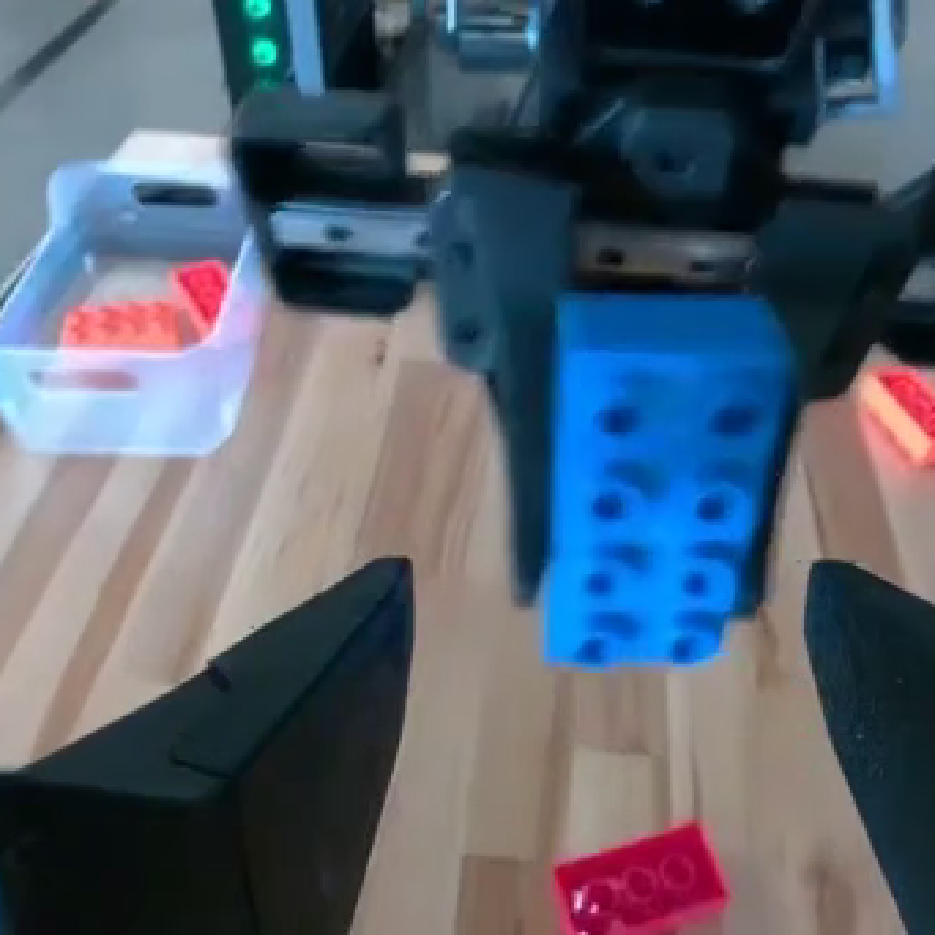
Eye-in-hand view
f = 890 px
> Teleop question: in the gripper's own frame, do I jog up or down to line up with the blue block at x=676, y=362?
Up.
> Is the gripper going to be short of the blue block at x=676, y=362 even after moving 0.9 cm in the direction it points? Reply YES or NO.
YES.
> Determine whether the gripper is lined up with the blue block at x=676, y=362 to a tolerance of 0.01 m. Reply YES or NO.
NO.
